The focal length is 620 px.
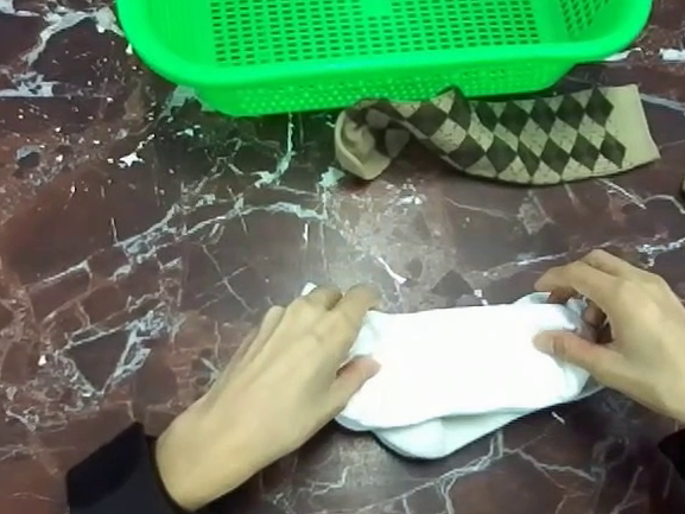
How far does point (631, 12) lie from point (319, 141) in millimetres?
253

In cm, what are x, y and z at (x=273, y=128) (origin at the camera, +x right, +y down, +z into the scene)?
(-5.5, -10.3, 53.1)

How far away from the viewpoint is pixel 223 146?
1.714 feet

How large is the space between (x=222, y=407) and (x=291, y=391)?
0.037 m

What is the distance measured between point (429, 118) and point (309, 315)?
192 millimetres

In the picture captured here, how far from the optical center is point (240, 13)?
1.836ft

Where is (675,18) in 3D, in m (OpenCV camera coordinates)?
(0.308, -0.219, 0.581)

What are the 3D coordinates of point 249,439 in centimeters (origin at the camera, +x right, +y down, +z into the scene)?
(-4.9, 9.6, 32.2)

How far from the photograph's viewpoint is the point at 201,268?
48.6cm

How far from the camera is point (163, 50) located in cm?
44.2

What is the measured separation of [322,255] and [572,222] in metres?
0.206

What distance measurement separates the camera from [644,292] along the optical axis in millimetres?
358

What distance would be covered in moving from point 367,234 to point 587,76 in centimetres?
25.0

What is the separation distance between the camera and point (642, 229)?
50.5cm

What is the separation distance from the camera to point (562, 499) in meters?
0.425

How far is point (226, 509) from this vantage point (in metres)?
0.421

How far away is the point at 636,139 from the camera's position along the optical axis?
52.2 centimetres

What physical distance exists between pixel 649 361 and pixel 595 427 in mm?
119
